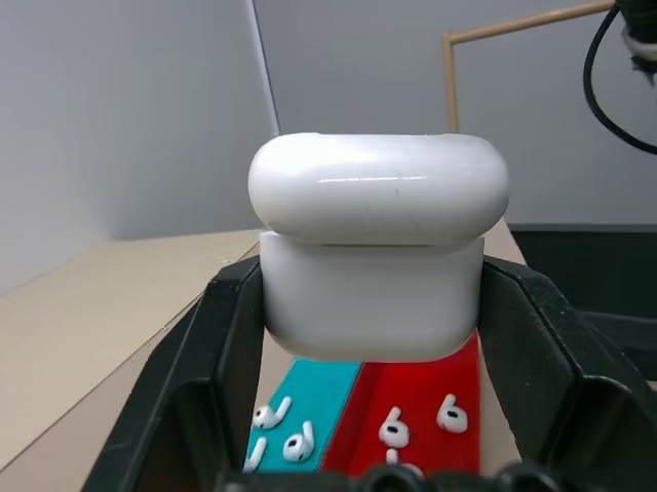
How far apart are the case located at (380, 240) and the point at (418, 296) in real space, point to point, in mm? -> 17 mm
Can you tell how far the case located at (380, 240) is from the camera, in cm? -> 7.7 cm
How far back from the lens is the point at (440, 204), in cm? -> 7.1 cm
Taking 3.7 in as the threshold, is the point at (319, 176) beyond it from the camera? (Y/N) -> N
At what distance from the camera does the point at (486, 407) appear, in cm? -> 25.8 cm
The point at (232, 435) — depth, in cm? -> 6.5 cm
